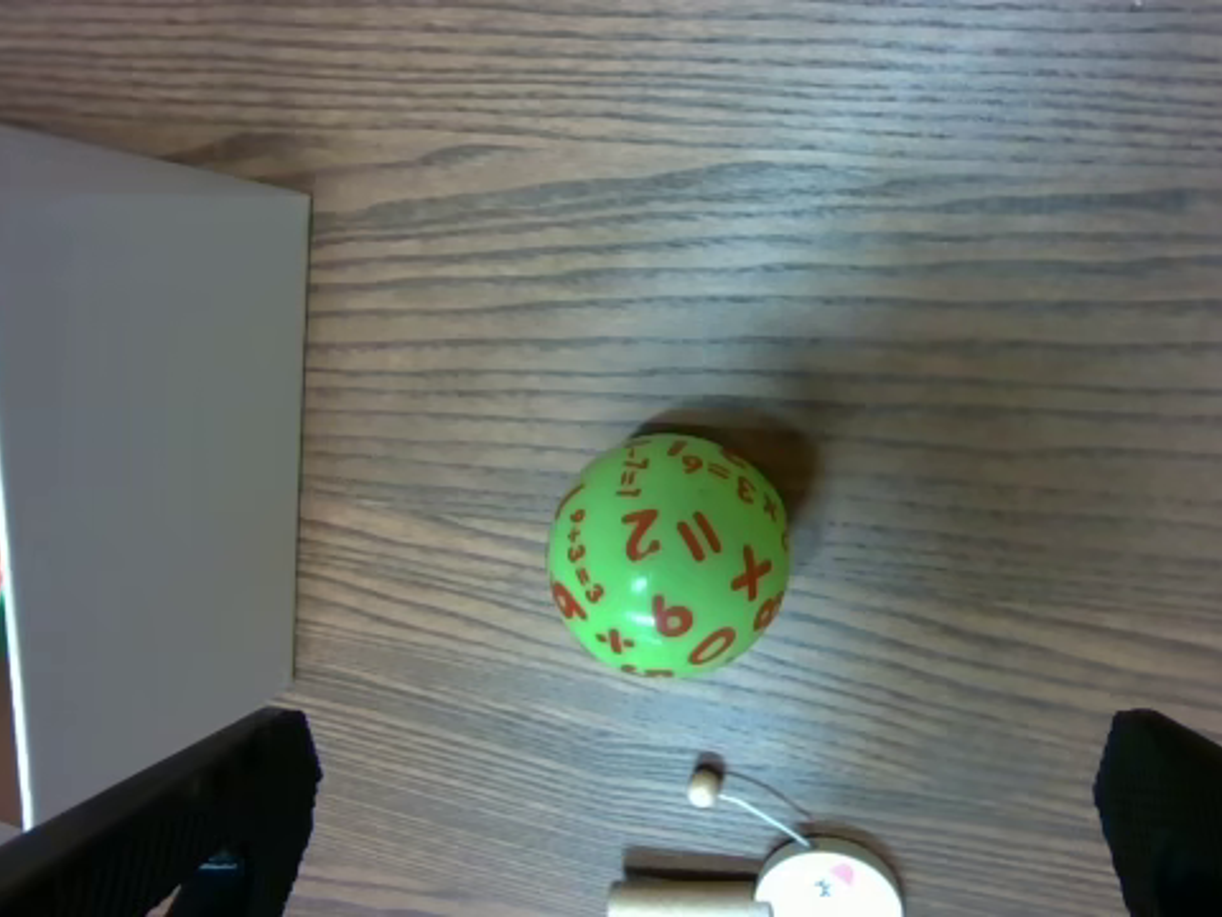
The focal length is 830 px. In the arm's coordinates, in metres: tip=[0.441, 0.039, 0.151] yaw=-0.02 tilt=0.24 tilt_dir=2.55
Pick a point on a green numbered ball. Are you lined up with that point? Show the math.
Green numbered ball: at (670, 513)
Where the gripper would land: (805, 420)
Offset right in the picture ≈ -0.027 m
Offset up in the picture ≈ -0.011 m
Picture right, in the arm's axes = (cos(yaw), sin(yaw)) = (cos(-0.02), sin(-0.02)) = (1.000, -0.020)
Picture up, in the arm's axes = (-sin(yaw), cos(yaw)) = (0.020, 1.000)
Move = offset right × picture right + offset up × picture up = -0.027 × (1.000, -0.020) + (-0.011) × (0.020, 1.000) = (-0.027, -0.010) m
New position = tip + move = (0.441, 0.039) + (-0.027, -0.010) = (0.414, 0.029) m
Length of the move = √((-0.027)² + (-0.010)²) = 0.029 m
Lined up (within 0.02 m)? 0.029 ≥ 0.02, so no
